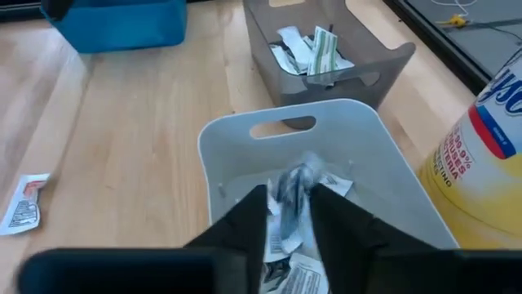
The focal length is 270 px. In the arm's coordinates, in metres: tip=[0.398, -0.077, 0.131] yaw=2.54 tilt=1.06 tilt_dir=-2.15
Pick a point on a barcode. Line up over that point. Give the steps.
Barcode: at (303, 278)
Going straight down, the gripper lands at: (282, 270)
Gap right in the image ≈ 0.015 m
Gap up in the image ≈ -0.006 m
Image right, in the arm's axes = (cos(yaw), sin(yaw)) = (cos(2.54), sin(2.54)) = (-0.824, 0.566)
Image up, in the arm's axes = (-sin(yaw), cos(yaw)) = (-0.566, -0.824)
Move = gap right × image right + gap up × image up = 0.015 × (-0.824, 0.566) + (-0.006) × (-0.566, -0.824) = (-0.009, 0.013) m
New position = tip + move = (0.398, -0.077) + (-0.009, 0.013) = (0.389, -0.064) m
Distance to move = √((-0.009)² + 0.013²) = 0.016 m
Lined up to begin with (within 0.02 m)? 0.016 < 0.02, so yes
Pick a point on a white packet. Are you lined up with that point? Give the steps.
White packet: at (20, 220)
Going straight down, the gripper lands at: (282, 270)
Gap right in the image ≈ -0.238 m
Gap up in the image ≈ 0.048 m
Image right, in the arm's axes = (cos(yaw), sin(yaw)) = (cos(2.54), sin(2.54)) = (-0.824, 0.566)
Image up, in the arm's axes = (-sin(yaw), cos(yaw)) = (-0.566, -0.824)
Move = gap right × image right + gap up × image up = -0.238 × (-0.824, 0.566) + 0.048 × (-0.566, -0.824) = (0.169, -0.174) m
New position = tip + move = (0.398, -0.077) + (0.169, -0.174) = (0.567, -0.251) m
Distance to move = √(0.169² + (-0.174)²) = 0.243 m
Lined up (within 0.02 m)? 0.243 ≥ 0.02, so no
